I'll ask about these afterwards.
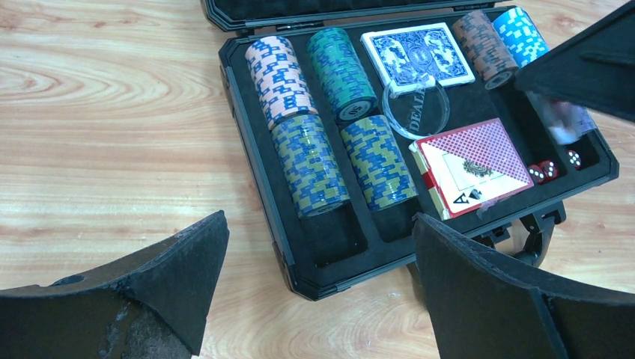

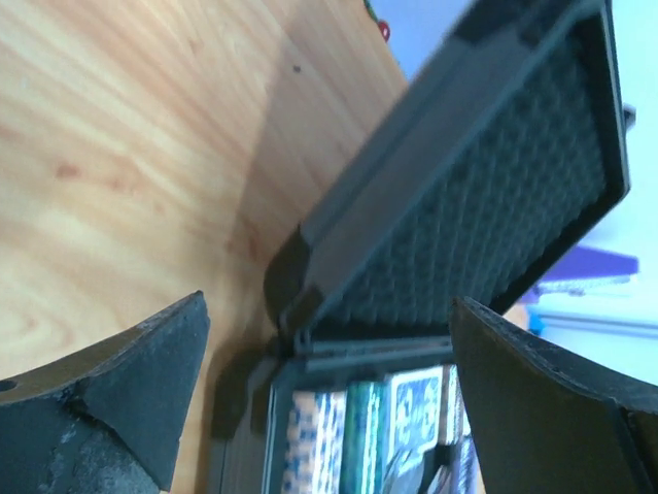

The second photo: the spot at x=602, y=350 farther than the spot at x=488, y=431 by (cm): 81.1
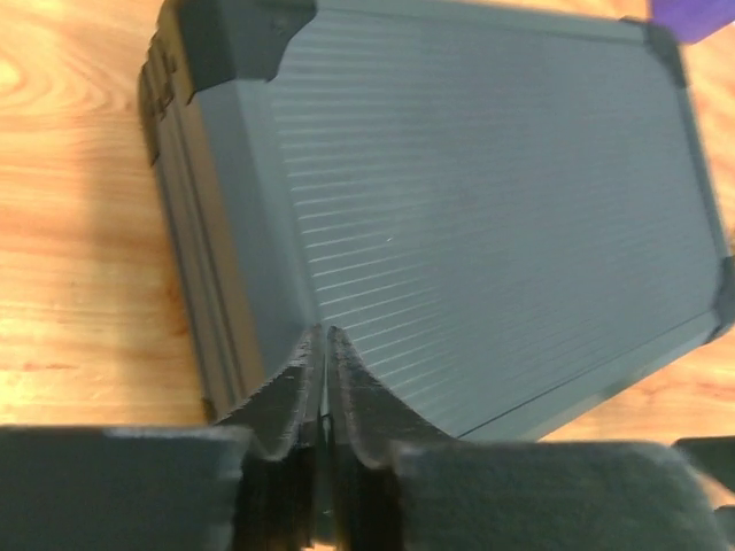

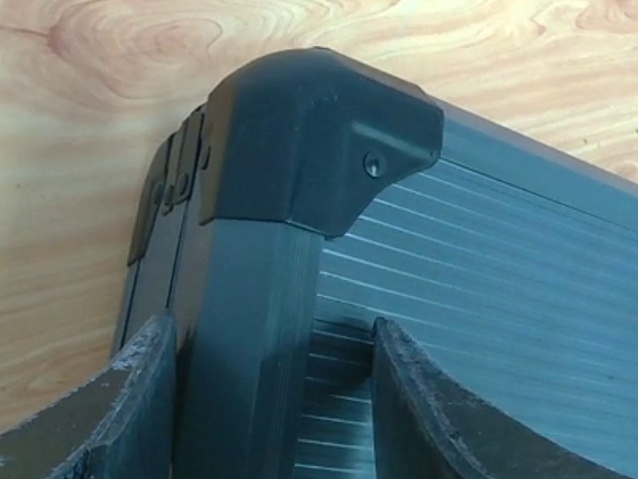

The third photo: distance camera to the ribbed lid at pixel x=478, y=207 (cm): 21.7
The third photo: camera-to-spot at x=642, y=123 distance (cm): 30.8
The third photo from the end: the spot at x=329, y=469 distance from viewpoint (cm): 23.9
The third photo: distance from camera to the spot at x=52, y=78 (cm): 21.5
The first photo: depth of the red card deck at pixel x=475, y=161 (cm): 25.9
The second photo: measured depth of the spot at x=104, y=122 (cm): 20.1
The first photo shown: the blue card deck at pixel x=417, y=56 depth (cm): 28.4
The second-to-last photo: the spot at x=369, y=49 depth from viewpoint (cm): 19.2
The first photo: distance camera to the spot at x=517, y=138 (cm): 32.0
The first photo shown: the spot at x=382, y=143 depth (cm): 23.4
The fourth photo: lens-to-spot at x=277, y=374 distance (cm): 12.5
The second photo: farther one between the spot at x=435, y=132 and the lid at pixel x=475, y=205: lid at pixel x=475, y=205
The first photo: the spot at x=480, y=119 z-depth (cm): 28.4
